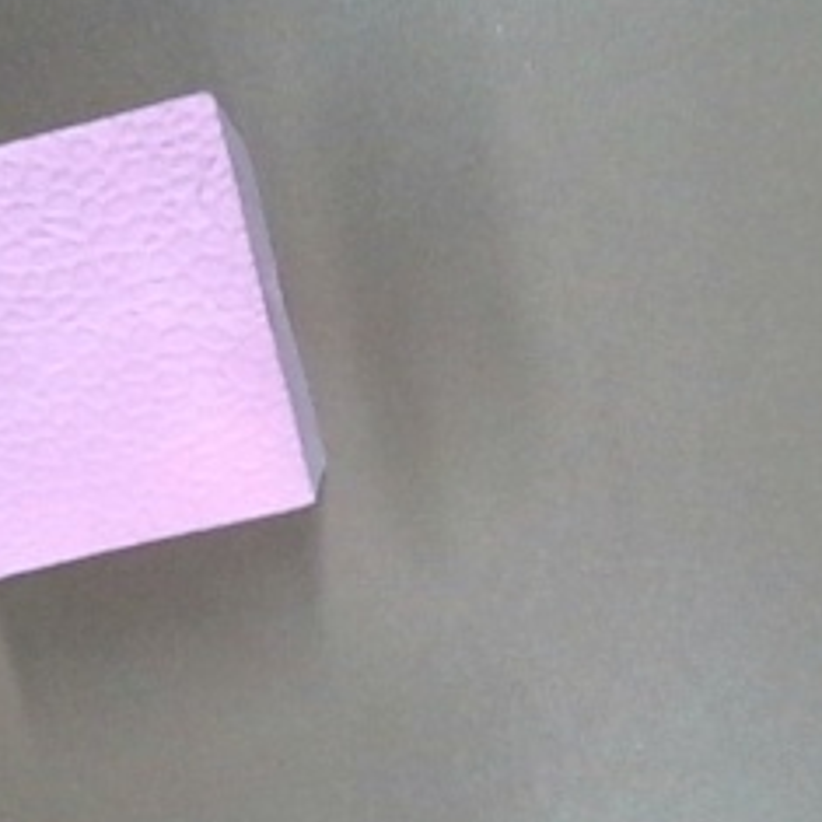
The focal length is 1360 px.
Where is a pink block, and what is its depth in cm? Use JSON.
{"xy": [64, 309], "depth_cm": 19.3}
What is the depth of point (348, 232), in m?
0.250
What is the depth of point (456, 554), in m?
0.261
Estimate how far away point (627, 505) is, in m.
0.259
